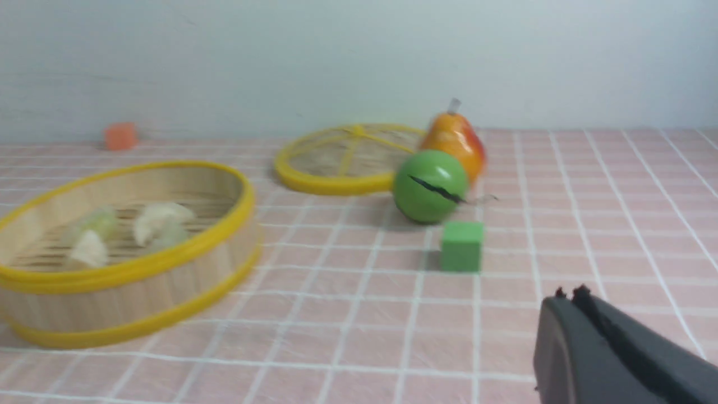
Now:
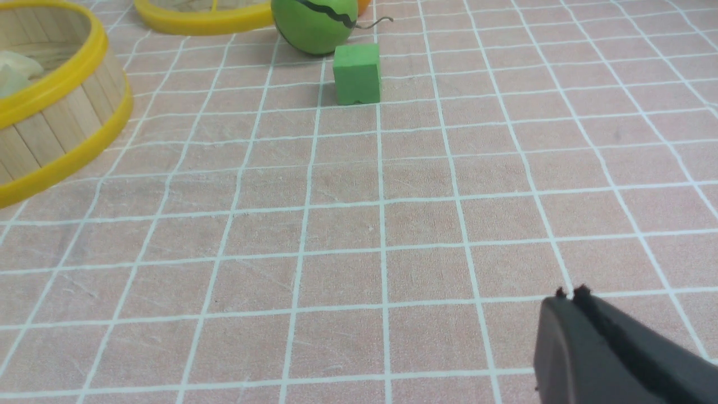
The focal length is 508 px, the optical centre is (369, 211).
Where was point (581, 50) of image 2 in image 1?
[687, 241]
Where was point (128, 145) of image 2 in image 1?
[251, 290]
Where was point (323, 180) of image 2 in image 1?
[420, 346]
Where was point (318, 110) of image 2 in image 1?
[421, 274]
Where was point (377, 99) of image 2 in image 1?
[476, 269]
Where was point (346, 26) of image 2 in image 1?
[454, 202]
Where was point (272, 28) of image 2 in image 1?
[387, 195]
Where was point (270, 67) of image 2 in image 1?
[381, 230]
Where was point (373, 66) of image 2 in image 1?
[476, 243]
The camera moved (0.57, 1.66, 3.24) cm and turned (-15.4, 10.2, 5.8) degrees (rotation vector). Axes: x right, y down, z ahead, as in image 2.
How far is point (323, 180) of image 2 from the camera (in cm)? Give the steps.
Match in image 1: (420, 346)
Lens distortion: small
Without the rotation = (420, 346) rotated by (15.4, -10.2, -5.8) degrees = (335, 205)
Shift in y = 205 - 180 = 25 px
Pixels from centre = 205 - 211 = -6 px
Depth = (focal length · move down - pixels from centre · move ahead) / shift = (508 · 1.66 - (-6) · 3.24) / 25 = (843.28 - (-19.44)) / 25 = 862.72 / 25 = 34.5 cm
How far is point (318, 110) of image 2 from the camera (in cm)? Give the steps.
Match in image 1: (421, 274)
Lens distortion: small
Without the rotation = (421, 274) rotated by (15.4, -10.2, -5.8) degrees = (329, 136)
Shift in y = 136 - 110 = 26 px
Pixels from centre = 136 - 211 = -75 px
Depth = (focal length · move down - pixels from centre · move ahead) / shift = (508 · 1.66 - (-75) · 3.24) / 26 = (843.28 - (-243)) / 26 = 1086.28 / 26 = 41.8 cm
